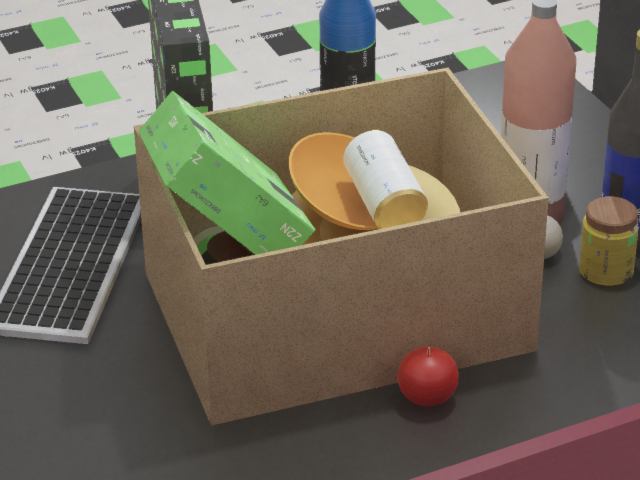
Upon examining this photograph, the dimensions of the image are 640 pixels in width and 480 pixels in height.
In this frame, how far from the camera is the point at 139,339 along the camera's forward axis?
2192mm

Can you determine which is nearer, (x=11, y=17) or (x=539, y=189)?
(x=539, y=189)

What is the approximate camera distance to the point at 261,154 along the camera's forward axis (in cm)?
224.3

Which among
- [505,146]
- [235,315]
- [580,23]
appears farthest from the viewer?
[580,23]

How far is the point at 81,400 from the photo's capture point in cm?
210.4

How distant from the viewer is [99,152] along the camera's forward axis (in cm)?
370.2

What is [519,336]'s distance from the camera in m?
2.144

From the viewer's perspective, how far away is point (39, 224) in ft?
7.751

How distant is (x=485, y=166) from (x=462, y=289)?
0.191 m

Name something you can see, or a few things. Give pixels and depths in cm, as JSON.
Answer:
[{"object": "keyboard", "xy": [68, 265], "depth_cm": 228.5}, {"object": "bottle", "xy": [541, 102], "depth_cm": 224.6}]

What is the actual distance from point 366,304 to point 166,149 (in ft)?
0.923

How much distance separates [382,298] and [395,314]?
31 millimetres

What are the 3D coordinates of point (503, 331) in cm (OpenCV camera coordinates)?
(21.3, 10.6, 213.1)

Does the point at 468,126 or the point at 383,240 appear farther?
the point at 468,126

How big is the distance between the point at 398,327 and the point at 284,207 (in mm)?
198

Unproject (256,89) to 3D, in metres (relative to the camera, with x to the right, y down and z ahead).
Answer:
(-0.135, -0.320, 3.893)

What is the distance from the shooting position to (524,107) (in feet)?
7.405

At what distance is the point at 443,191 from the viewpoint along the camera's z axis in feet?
7.226
